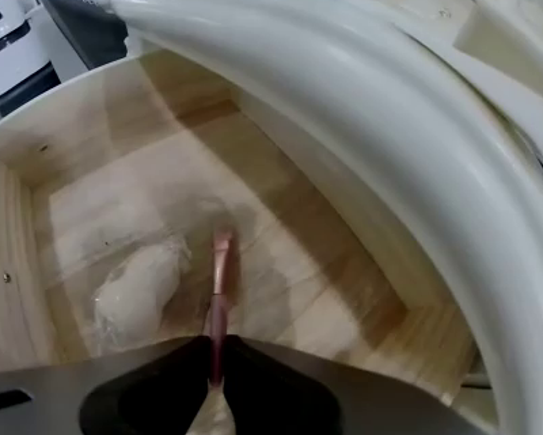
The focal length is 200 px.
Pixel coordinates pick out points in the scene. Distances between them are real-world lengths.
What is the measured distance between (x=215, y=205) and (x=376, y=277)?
0.485ft

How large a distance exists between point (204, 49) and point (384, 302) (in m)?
0.203

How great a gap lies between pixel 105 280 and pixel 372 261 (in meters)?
0.213

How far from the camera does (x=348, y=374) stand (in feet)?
0.221

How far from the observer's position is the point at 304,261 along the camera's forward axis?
15.8cm

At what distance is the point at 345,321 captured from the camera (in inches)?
5.72

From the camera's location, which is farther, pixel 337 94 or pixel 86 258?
pixel 86 258

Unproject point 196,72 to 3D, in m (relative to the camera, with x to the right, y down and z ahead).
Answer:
(-0.065, -0.142, 0.168)

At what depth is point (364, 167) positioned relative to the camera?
0.056 metres

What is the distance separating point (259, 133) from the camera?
0.206 metres

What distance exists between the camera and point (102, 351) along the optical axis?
88 mm

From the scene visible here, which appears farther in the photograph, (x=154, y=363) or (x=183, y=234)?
(x=183, y=234)

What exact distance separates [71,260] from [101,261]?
2.8 cm

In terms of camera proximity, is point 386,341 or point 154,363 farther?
point 386,341

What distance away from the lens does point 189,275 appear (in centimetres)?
13.0

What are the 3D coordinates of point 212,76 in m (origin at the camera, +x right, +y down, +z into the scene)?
(-0.053, -0.145, 0.183)

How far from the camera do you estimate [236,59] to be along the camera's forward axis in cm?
5.8

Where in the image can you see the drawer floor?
(94, 197)

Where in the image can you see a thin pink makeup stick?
(223, 277)
